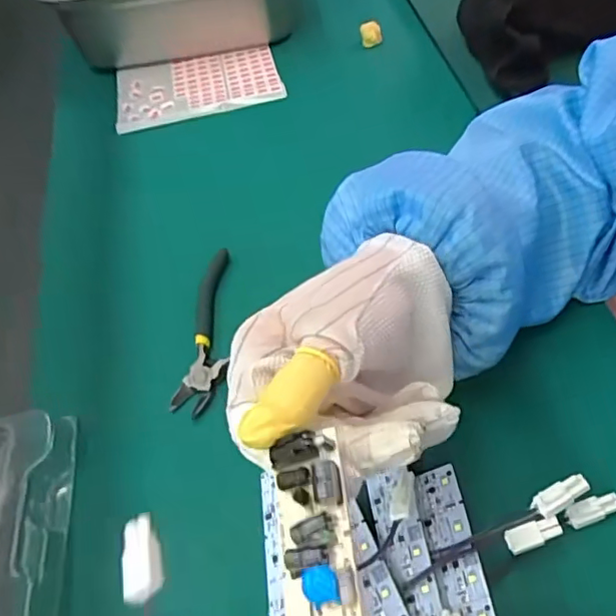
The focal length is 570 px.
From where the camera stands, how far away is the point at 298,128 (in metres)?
0.551

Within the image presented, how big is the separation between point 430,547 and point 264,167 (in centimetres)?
38.5

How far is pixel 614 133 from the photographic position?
29.7 centimetres

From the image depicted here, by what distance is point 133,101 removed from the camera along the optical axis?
57.3 cm

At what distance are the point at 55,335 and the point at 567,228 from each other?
1.371 ft

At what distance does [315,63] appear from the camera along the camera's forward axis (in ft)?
1.870

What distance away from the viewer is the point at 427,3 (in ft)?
2.513

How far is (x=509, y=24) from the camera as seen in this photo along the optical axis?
43.5 centimetres

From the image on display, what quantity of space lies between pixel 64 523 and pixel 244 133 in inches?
14.28

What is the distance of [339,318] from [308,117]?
1.273 feet

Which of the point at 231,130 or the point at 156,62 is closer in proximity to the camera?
the point at 231,130

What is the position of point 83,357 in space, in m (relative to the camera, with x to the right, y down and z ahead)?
(-0.189, 0.044, 0.526)

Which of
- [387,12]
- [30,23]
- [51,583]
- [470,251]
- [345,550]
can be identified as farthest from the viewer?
[30,23]

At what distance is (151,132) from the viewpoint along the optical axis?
0.541 m

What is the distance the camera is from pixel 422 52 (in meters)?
0.543

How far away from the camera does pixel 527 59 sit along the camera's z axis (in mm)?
448

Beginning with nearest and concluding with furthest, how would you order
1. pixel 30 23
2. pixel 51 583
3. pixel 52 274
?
pixel 51 583 → pixel 52 274 → pixel 30 23

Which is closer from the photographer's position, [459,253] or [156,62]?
[459,253]

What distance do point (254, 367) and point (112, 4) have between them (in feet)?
1.497

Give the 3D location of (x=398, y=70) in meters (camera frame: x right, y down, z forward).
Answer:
(0.090, -0.228, 0.553)

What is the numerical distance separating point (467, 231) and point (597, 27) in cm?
35.8

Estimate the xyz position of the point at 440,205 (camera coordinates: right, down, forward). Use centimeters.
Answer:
(5.7, -4.3, 23.7)

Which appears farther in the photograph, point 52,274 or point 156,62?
point 156,62
